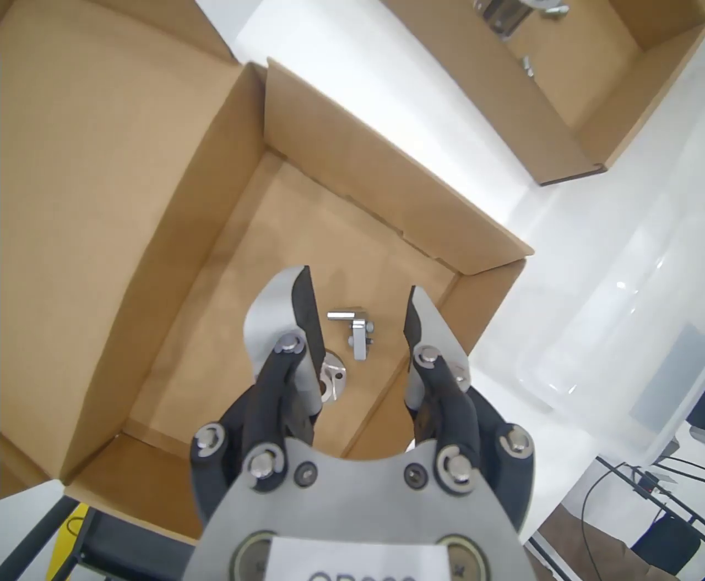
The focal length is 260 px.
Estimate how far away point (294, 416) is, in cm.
7.9
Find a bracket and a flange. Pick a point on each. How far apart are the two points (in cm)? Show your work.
Bracket: pixel (356, 332), depth ~ 22.8 cm
Flange: pixel (333, 379), depth ~ 24.4 cm
Offset in the image plane ~ 5.0 cm
Depth offset = 24.4 - 22.8 = 1.6 cm
Distance = sqrt(offset in the image plane**2 + depth offset**2) = sqrt(5.0**2 + 1.6**2) = 5.2 cm
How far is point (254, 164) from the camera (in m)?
0.202
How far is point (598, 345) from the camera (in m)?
0.297
